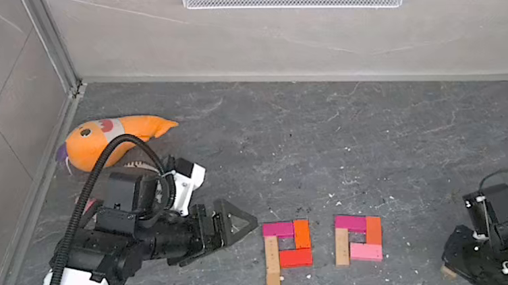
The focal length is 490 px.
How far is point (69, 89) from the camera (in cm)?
125.9
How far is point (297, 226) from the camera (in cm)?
96.7
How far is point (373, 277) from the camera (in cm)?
91.2
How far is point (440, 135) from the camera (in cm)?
112.6
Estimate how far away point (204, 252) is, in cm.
66.2
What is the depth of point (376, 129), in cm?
114.0
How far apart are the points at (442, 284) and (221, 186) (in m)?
0.47
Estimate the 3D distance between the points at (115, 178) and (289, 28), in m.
0.66
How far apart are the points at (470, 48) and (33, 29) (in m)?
1.03
